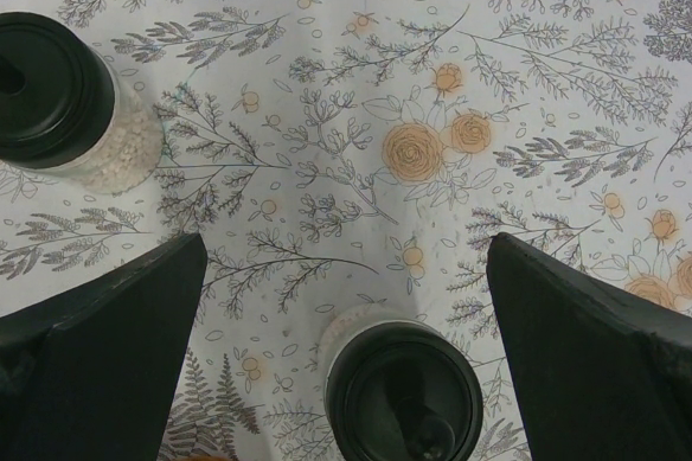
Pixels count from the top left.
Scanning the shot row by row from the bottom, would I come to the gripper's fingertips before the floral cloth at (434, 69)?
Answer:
yes
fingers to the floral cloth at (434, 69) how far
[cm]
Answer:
21.8 centimeters
